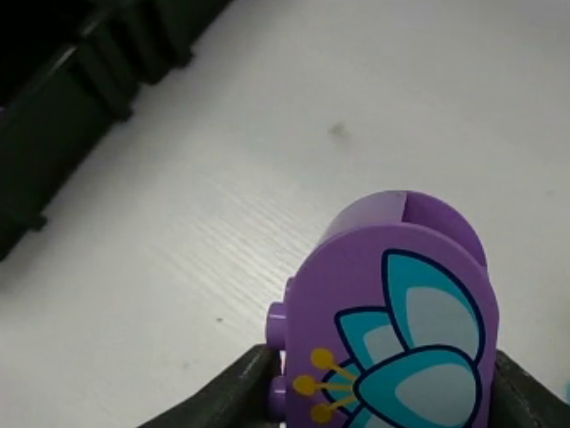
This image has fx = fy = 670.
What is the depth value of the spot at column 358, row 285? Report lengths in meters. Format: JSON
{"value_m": 0.116}

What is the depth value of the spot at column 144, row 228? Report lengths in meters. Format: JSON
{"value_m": 0.424}

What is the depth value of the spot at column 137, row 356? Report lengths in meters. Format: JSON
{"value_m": 0.385}

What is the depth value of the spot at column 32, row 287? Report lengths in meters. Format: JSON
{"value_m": 0.415}

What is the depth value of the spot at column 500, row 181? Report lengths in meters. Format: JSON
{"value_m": 0.409}

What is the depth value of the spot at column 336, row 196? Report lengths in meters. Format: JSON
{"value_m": 0.418}

